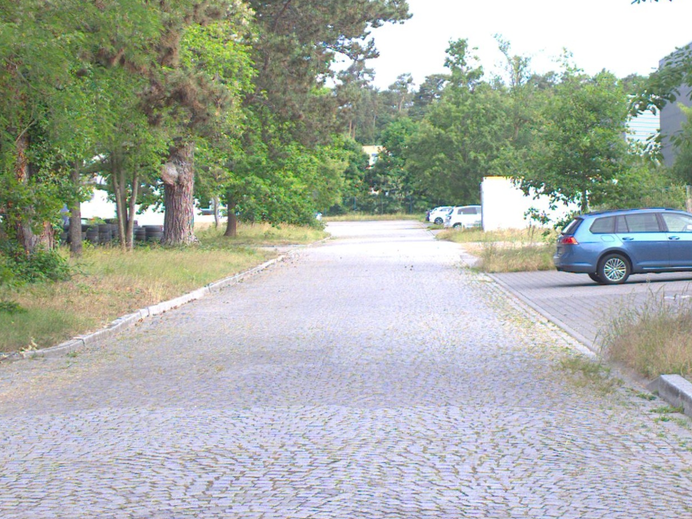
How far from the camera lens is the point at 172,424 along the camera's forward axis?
1387cm

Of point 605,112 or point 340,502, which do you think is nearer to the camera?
point 340,502

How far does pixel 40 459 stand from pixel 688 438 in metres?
4.31

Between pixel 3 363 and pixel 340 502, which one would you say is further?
pixel 3 363

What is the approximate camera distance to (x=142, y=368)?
19551mm

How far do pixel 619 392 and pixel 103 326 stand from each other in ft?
34.4

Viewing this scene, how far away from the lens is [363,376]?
1776 centimetres

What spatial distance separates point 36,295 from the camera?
94.4 ft

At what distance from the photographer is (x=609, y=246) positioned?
1524 inches

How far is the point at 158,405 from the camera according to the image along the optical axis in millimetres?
15311

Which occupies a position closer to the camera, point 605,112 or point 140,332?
point 140,332

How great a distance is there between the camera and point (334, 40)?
54364mm

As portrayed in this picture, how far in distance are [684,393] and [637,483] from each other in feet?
15.3

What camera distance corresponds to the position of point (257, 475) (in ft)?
36.5

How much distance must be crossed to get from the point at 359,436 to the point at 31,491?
2.92m

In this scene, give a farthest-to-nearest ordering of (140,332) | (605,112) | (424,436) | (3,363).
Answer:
(605,112) → (140,332) → (3,363) → (424,436)

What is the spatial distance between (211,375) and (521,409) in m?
4.33

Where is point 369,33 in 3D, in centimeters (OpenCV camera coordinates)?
(72, -672, 5847)

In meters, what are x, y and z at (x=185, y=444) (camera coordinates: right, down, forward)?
(-1.05, 1.20, 12.79)

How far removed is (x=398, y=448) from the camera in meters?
12.5

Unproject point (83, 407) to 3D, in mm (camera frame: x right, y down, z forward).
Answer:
(-2112, 1178, 15774)

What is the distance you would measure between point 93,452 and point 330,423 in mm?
2087

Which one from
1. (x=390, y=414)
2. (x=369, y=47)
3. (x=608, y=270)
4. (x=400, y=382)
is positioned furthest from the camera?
(x=369, y=47)
